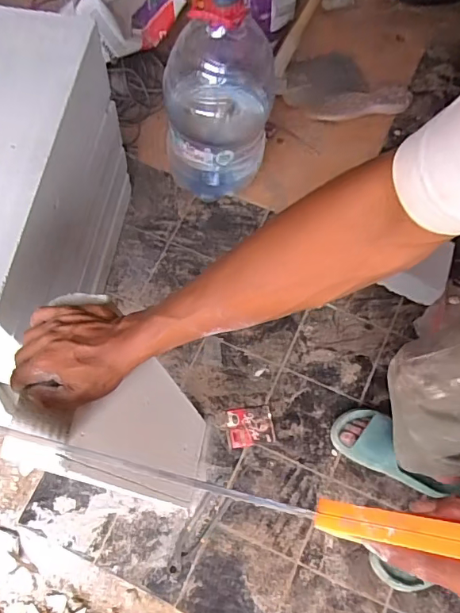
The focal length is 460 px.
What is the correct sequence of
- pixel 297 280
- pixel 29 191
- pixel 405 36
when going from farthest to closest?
1. pixel 405 36
2. pixel 29 191
3. pixel 297 280

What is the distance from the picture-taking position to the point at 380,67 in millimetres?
1633

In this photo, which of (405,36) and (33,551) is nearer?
(33,551)

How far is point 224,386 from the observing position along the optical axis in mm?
1085

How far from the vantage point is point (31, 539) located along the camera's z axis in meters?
0.905

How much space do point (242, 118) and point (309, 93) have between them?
0.404 m

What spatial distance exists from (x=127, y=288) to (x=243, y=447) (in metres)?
0.500

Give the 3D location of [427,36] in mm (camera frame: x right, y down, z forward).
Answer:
(586, -788, 1680)

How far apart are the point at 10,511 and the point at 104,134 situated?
0.867 m

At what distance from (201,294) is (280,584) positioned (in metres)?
0.789

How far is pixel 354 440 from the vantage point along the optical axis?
1007mm

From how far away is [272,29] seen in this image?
4.968 ft

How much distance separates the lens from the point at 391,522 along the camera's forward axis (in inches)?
12.18

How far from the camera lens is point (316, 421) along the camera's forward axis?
1.066 m

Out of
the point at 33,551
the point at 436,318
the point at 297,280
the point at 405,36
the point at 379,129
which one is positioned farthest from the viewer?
the point at 405,36

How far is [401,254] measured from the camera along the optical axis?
354mm

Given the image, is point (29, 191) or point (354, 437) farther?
point (354, 437)

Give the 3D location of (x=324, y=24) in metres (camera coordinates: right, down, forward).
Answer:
(0.270, -0.827, 1.643)

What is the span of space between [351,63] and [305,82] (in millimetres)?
163

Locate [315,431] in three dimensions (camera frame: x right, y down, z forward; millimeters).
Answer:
(195, 300, 1055)

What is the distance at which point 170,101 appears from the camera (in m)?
1.137

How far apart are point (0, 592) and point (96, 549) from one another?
0.298 metres
